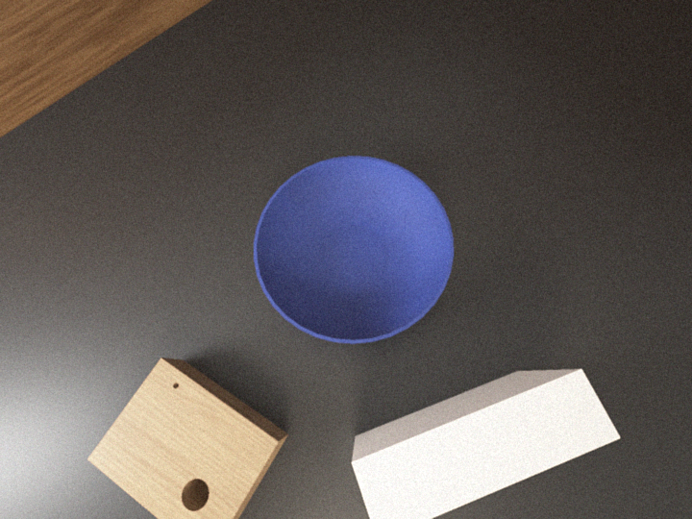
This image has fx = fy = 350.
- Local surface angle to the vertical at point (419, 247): 51°
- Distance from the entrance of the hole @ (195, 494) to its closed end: 3.2 centimeters
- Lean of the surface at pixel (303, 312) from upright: 38°
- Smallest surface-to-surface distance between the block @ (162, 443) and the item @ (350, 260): 8.9 centimeters
